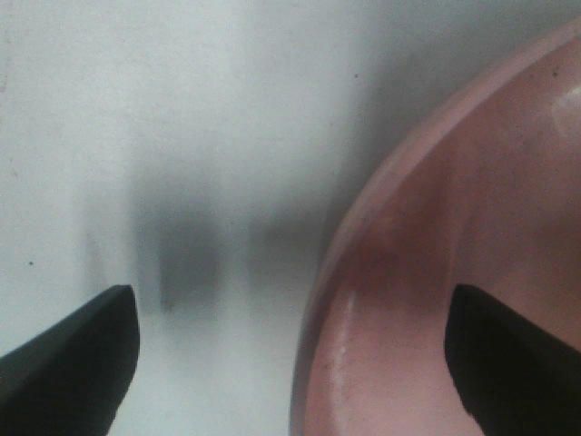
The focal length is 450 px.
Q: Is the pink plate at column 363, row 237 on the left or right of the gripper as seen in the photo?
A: Right.
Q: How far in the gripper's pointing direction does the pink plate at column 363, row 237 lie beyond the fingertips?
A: 10 mm.
